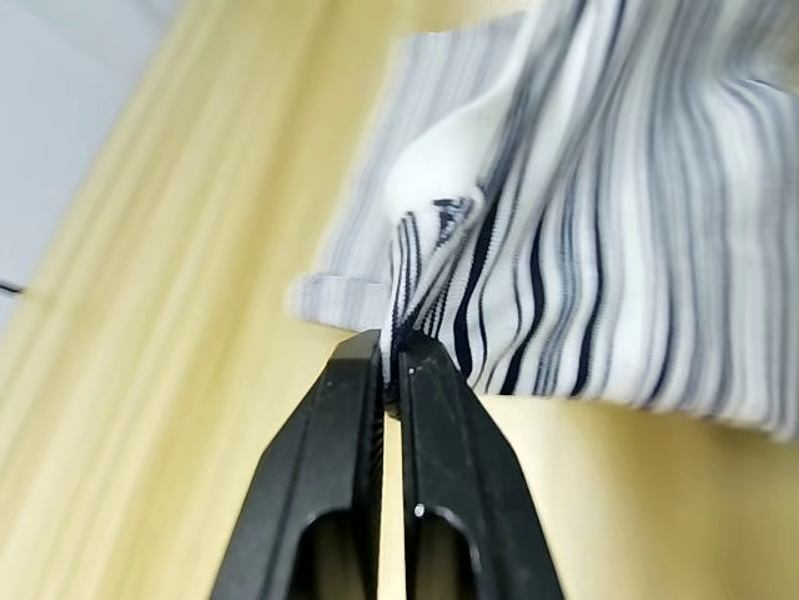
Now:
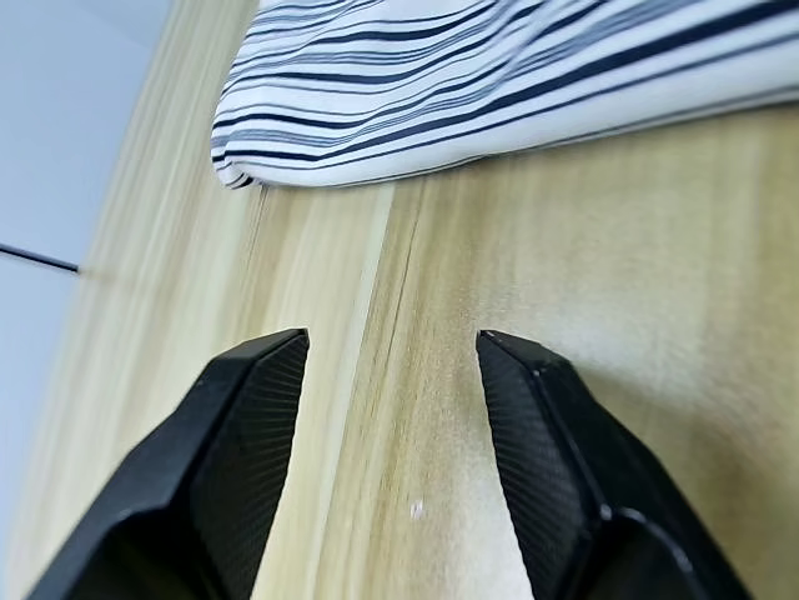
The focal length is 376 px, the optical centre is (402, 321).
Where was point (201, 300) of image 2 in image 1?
[286, 388]
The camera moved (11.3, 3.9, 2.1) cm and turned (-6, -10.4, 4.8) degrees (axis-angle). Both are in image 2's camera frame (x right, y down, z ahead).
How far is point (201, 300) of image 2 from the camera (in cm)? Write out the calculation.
In image 1: (286, 388)
Lens distortion: small
Corrected for the turn = (286, 388) rotated by (6, 10.4, -4.8) degrees = (363, 352)
Shift in x = 363 - 201 = 162 px
Pixels from centre = 363 - 402 = -39 px
Depth = (focal length * move right - pixels from centre * move ahead) / shift = (376 * 11.3 - (-39) * 2.1) / 162 = (4248.8 - (-81.9)) / 162 = 4330.7 / 162 = 26.7 cm
